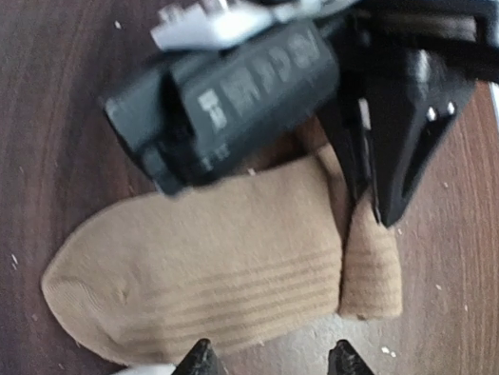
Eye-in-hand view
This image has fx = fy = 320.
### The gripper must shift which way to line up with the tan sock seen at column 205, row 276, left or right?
Should be left.

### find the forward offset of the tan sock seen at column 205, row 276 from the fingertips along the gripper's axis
4.4 cm in the pointing direction.

